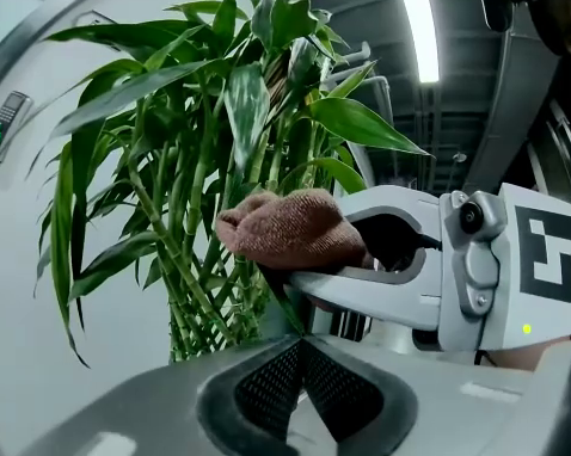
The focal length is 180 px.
**Question:** I want to know how far the point at x=323, y=328 is from the camera.
**Answer:** 169.1 cm

**Question:** How much distance separates the camera from the point at x=351, y=321?
**Answer:** 226.3 cm

**Question:** Camera distance of the point at x=369, y=278?
**Answer:** 9.6 cm

**Question:** Compute the depth of the point at x=381, y=275 in camera coordinates.
**Answer:** 9.5 cm

**Question:** For the point at x=315, y=276 and the point at x=364, y=122, whose distance to the camera is larger?
**Answer:** the point at x=364, y=122

**Question:** Is the point at x=366, y=91 less than 400 cm away from where the picture was taken? Reply YES or NO.
**Answer:** YES

**Question:** What distance is there between the point at x=323, y=328 and the point at x=381, y=275?
**Answer:** 193.1 cm

